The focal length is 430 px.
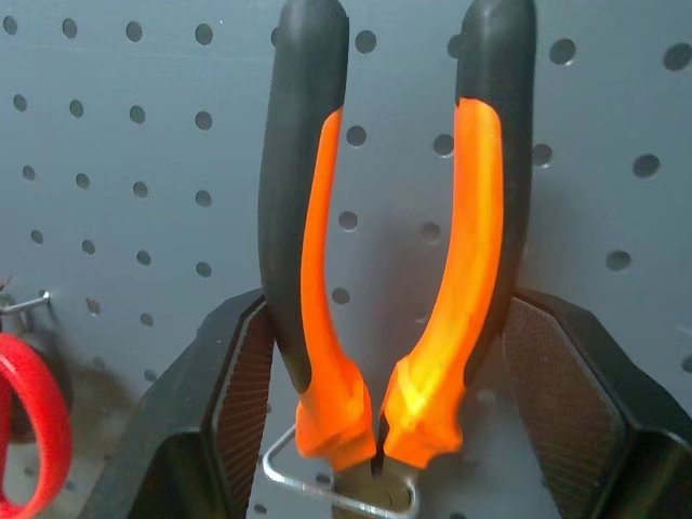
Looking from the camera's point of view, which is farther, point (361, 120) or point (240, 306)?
point (361, 120)

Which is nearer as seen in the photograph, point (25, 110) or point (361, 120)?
point (361, 120)

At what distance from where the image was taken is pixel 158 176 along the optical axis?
0.14 meters

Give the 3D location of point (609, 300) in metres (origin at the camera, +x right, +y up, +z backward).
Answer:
(0.073, -0.011, -0.115)

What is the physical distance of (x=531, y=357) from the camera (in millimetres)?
83

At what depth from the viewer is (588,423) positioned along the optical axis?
0.07 meters

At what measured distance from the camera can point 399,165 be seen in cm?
11.8

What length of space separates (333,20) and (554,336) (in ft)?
0.21

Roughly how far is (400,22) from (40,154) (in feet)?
0.42

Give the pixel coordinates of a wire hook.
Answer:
[323,487]

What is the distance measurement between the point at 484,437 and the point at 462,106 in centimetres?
10.3

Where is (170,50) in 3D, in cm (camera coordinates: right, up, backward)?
(-5.0, 6.1, -12.4)

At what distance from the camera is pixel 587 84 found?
0.10 m

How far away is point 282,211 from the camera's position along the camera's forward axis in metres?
0.07

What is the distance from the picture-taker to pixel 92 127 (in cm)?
13.8

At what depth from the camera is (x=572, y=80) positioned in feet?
0.34

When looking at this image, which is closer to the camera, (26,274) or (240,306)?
(240,306)
